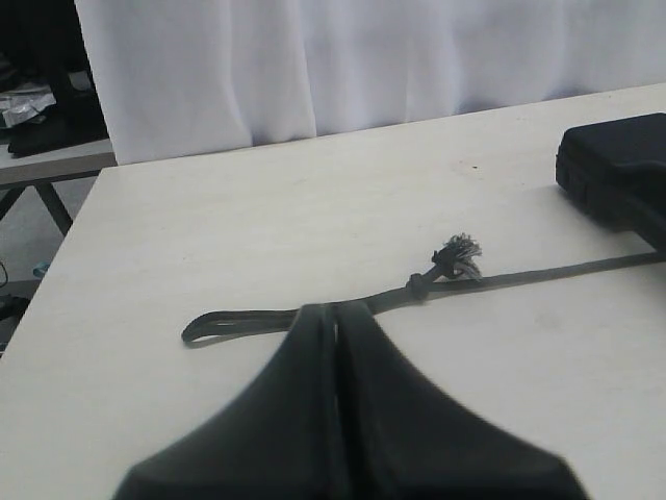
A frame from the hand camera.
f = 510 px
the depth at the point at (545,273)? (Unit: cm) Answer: 40.3
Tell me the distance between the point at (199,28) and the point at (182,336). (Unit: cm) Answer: 35.4
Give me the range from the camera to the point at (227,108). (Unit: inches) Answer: 24.6
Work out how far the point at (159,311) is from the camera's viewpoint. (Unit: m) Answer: 0.413
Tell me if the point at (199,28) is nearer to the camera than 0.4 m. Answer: No
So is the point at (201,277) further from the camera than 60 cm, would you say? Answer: No
